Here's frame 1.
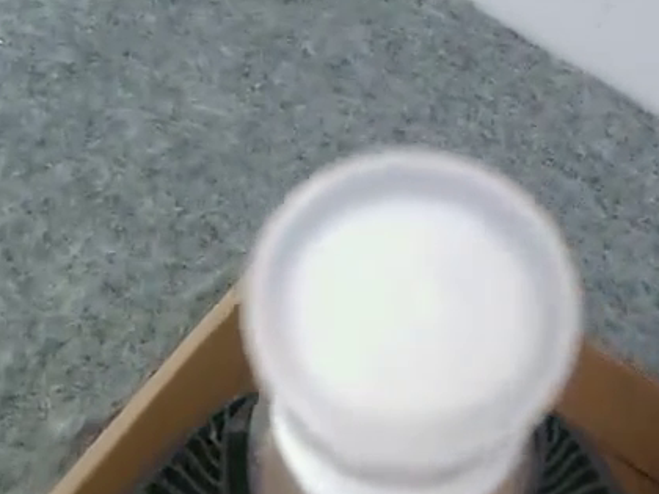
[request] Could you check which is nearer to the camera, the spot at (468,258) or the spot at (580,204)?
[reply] the spot at (468,258)
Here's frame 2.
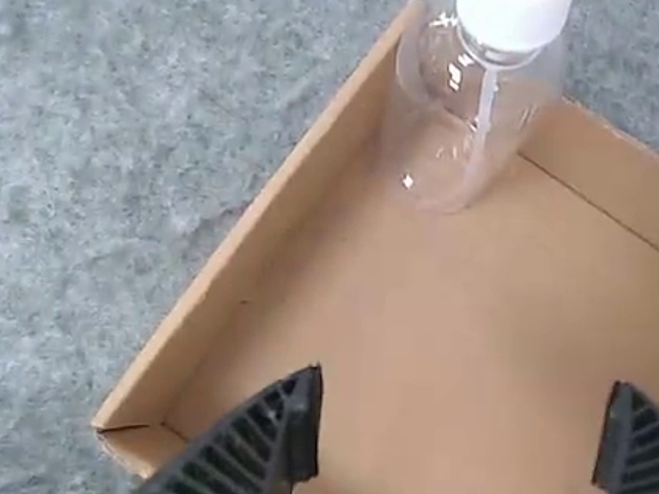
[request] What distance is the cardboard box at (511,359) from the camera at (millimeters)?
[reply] ~237 mm
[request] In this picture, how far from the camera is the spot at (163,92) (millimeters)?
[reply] ~259 mm
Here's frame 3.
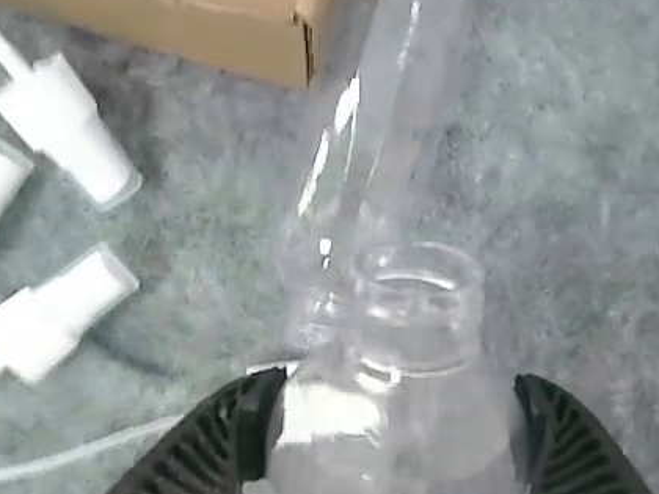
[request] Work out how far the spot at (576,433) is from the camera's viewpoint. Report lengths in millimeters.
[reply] ~109 mm
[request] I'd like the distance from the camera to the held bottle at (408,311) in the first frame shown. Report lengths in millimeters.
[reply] ~64 mm
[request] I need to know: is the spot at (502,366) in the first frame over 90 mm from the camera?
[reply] no
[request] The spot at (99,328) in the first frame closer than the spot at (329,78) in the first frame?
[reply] yes
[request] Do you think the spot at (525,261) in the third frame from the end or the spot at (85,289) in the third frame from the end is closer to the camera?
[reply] the spot at (525,261) in the third frame from the end
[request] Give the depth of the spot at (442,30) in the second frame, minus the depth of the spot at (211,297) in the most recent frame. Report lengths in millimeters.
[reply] -58 mm
